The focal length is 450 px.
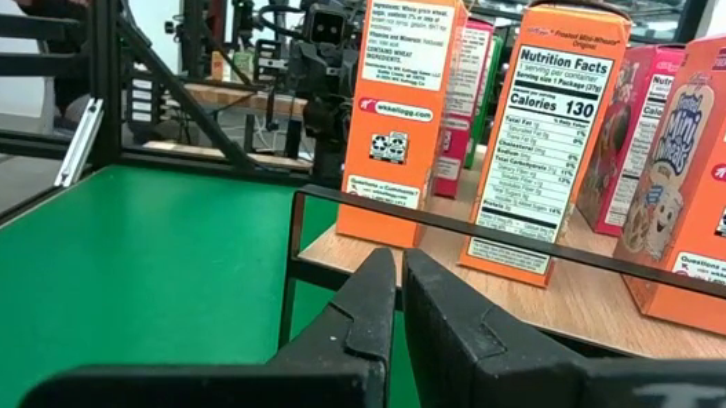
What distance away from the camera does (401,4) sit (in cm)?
19.0

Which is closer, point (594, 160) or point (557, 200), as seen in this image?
point (557, 200)

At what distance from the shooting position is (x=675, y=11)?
4.028 metres

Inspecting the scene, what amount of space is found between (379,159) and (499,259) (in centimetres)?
7.3

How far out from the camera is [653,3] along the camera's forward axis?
13.328ft

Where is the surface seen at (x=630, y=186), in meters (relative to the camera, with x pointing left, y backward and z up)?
(-0.168, -0.279, 0.011)

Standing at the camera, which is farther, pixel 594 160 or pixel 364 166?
pixel 594 160

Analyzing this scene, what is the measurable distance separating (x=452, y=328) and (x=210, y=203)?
0.595m

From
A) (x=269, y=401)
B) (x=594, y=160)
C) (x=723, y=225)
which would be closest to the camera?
(x=269, y=401)

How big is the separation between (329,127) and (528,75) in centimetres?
55.0

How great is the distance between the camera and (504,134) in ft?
0.622

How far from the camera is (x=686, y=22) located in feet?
13.229

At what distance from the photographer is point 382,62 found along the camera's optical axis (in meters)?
0.199

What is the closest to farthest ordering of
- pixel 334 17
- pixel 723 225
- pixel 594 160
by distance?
1. pixel 723 225
2. pixel 594 160
3. pixel 334 17

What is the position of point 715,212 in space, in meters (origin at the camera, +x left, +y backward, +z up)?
(-0.140, -0.176, -0.004)

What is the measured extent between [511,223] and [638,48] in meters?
0.179

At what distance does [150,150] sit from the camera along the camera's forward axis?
2.447 ft

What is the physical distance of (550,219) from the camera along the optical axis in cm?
19.8

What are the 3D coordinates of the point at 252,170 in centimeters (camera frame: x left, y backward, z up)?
(18.4, -74.9, 5.7)

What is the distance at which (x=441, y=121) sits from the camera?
0.207 meters

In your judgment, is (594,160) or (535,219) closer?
(535,219)

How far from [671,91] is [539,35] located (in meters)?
0.103

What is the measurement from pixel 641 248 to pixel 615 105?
135 mm
